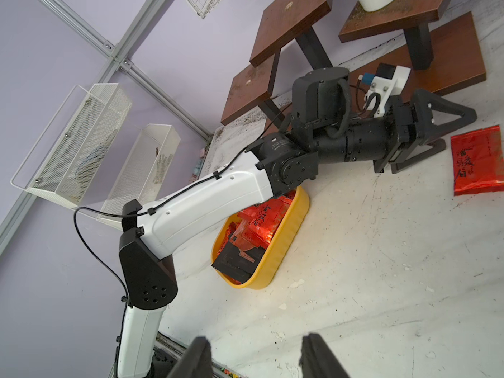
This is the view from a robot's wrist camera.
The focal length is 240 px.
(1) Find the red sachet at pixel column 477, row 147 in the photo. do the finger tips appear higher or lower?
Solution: lower
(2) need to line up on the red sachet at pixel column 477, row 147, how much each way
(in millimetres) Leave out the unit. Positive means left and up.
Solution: (-311, 10)
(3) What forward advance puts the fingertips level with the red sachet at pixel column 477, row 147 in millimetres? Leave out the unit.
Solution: 279
